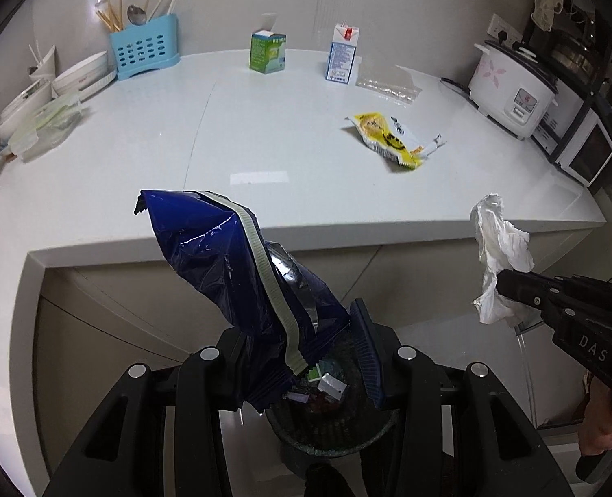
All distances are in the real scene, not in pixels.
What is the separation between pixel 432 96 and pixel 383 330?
55.8 centimetres

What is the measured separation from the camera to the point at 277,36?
310 millimetres

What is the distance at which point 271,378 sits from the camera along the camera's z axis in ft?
0.275

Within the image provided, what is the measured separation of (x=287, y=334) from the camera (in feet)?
0.280

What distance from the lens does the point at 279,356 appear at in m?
0.085

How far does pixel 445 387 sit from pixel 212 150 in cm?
26.6

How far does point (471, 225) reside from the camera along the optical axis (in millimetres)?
241

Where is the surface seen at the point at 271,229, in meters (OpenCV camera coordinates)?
(-0.027, -0.015, 0.194)

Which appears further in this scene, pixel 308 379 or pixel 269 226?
pixel 308 379

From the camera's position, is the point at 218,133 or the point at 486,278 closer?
the point at 486,278

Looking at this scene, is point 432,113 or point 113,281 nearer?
point 113,281

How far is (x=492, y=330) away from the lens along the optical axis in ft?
3.385

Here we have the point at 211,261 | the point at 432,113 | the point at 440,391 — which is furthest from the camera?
the point at 432,113

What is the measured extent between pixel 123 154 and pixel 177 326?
0.362 metres

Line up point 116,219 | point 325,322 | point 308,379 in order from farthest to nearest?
point 308,379 → point 116,219 → point 325,322

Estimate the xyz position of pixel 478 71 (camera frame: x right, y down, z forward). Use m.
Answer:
(0.456, -0.468, 0.414)

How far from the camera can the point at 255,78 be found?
347 mm

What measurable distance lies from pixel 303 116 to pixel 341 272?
21.2 centimetres

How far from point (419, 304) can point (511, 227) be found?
0.529 m

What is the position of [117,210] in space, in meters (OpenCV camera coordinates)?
(-0.175, -0.035, 0.182)

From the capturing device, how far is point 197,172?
0.215m

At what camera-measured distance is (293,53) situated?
1.496 ft
